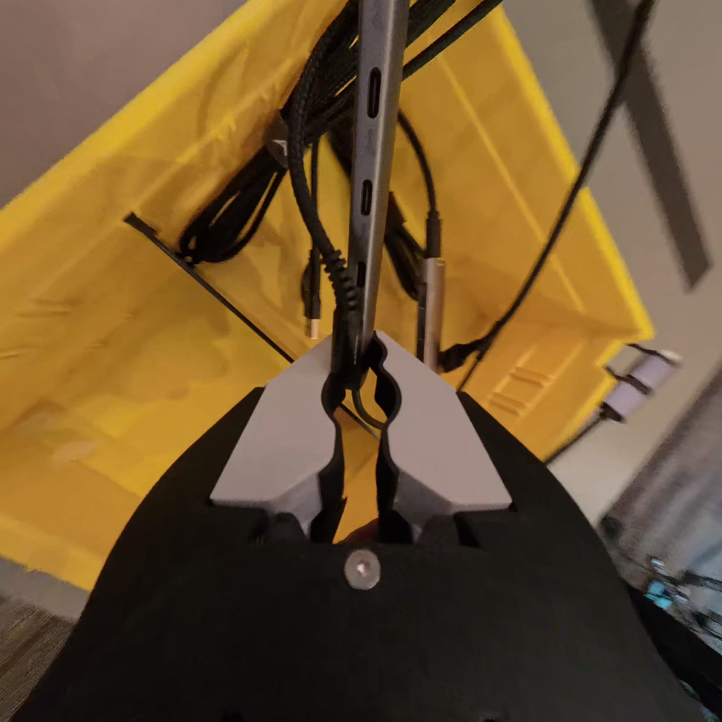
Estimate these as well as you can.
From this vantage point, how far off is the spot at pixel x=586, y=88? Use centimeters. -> The camera is 24.7 cm from the spot at pixel x=586, y=88.
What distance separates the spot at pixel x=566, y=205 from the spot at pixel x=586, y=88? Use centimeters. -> Roughly 22.6 cm.
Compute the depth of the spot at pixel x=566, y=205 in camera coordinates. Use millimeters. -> I'd say 123 mm.
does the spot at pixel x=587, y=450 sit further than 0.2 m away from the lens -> Yes
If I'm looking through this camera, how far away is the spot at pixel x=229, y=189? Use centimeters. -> I'd say 14.5 cm.
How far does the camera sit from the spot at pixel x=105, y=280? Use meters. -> 0.125 m, roughly.
